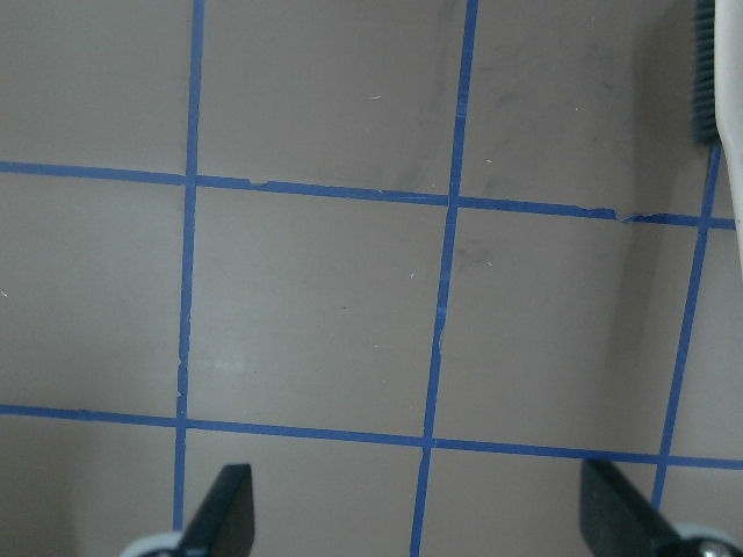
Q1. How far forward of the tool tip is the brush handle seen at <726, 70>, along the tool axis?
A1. 29.9 centimeters more.

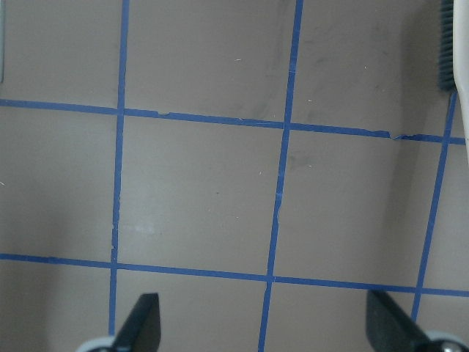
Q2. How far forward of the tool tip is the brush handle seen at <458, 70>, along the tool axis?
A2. 29.8 centimeters more.

